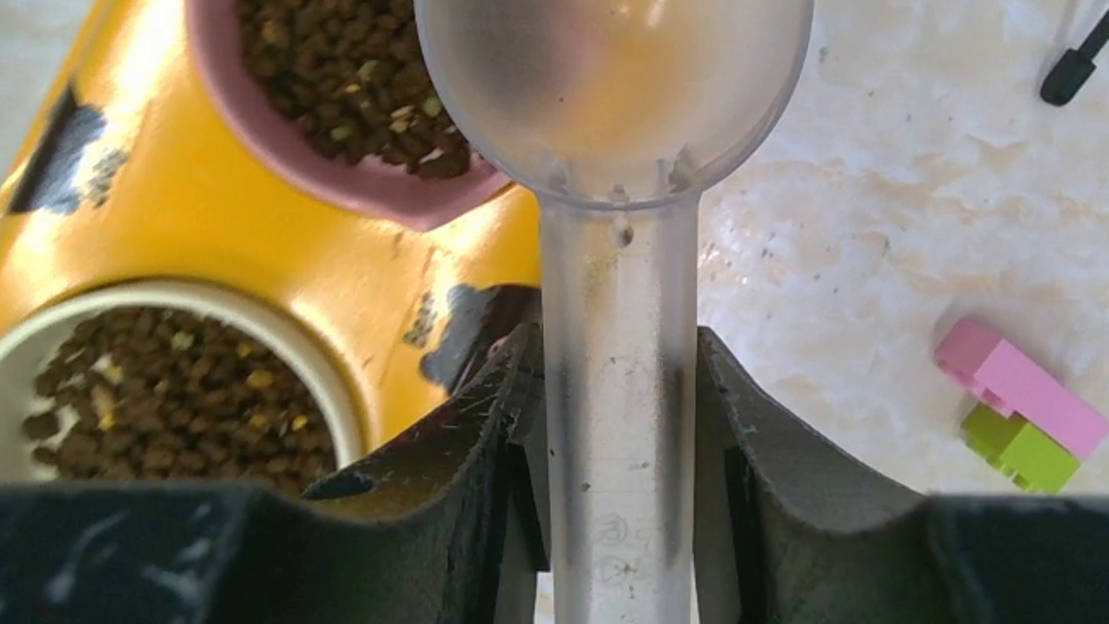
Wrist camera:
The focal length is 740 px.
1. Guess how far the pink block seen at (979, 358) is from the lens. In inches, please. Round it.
Around 12 inches.
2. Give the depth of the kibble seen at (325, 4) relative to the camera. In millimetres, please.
It's roughly 241 millimetres from the lens.
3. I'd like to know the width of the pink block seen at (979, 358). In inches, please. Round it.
1 inch or so.
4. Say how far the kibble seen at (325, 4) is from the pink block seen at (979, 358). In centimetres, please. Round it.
I'd say 27 centimetres.
